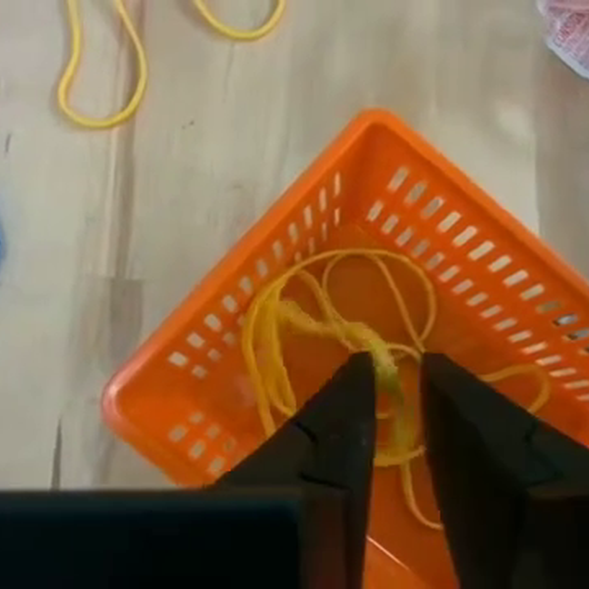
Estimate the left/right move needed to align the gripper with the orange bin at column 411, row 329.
0.9 centimetres right
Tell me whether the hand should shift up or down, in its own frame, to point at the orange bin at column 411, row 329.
down
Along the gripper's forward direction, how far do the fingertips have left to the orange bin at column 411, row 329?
8.7 centimetres
